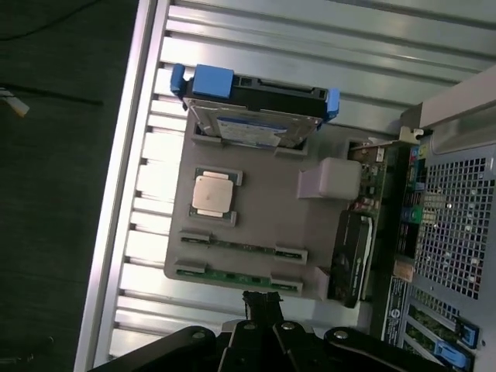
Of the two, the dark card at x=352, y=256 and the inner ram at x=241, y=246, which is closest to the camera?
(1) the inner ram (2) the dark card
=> (2) the dark card
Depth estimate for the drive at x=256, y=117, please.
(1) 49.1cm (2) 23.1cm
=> (2) 23.1cm
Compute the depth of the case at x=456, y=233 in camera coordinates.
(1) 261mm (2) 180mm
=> (1) 261mm
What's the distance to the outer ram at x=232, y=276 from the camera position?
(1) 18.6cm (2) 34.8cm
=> (2) 34.8cm
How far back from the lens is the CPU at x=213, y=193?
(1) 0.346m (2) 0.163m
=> (1) 0.346m
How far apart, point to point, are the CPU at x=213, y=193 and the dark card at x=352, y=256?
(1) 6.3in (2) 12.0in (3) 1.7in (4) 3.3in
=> (1) 6.3in
